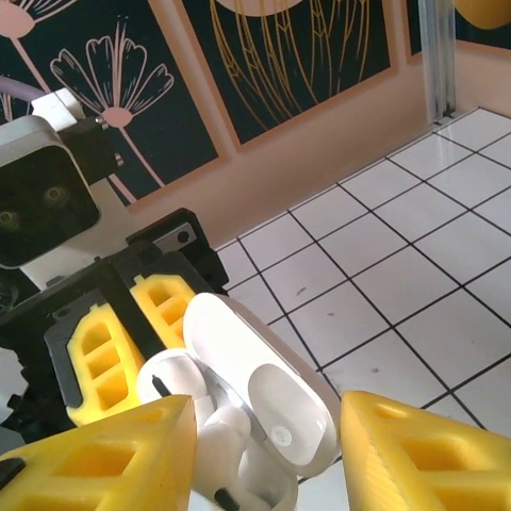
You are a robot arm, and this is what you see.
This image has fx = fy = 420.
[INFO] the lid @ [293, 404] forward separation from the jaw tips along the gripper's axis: 0.9 centimetres
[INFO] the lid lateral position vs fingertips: Right by 0.7 centimetres
